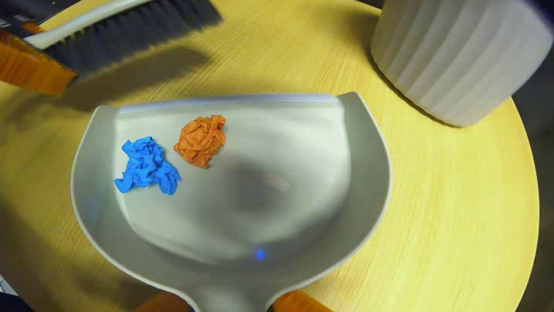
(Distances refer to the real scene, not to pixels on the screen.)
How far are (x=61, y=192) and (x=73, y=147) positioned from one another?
46mm

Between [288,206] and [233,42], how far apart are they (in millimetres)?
194

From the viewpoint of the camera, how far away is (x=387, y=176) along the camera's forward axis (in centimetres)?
13.3

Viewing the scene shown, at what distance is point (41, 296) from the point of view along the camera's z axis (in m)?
0.09

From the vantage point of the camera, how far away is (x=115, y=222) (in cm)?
12.5

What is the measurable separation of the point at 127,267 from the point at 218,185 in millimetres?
81

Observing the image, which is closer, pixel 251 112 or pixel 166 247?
pixel 166 247

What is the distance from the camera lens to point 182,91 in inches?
7.50

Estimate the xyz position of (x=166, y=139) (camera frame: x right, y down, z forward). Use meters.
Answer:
(-0.078, -0.015, 0.162)

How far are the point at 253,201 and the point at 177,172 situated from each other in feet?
0.18

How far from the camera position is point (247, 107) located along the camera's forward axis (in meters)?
0.17

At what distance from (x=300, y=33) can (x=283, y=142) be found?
175mm

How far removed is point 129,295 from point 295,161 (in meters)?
0.15

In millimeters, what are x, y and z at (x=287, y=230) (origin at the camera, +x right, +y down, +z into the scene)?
(7, 52, 146)

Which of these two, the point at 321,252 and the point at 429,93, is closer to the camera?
the point at 321,252

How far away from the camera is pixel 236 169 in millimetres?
160

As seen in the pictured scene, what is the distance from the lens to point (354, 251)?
0.362ft

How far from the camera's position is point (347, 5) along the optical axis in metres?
0.33

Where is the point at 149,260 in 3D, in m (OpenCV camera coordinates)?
(-0.070, 0.067, 0.114)

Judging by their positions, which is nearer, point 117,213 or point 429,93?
point 117,213

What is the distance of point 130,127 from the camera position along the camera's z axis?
161mm
